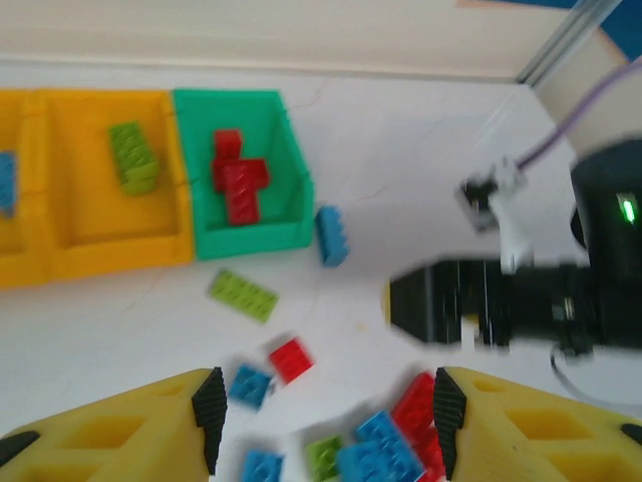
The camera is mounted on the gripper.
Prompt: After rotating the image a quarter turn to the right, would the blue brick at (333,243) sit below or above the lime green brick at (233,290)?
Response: Below.

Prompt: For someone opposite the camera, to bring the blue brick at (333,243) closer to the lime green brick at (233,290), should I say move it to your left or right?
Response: Right.

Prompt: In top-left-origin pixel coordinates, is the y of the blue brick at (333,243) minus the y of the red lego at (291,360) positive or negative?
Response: Negative.

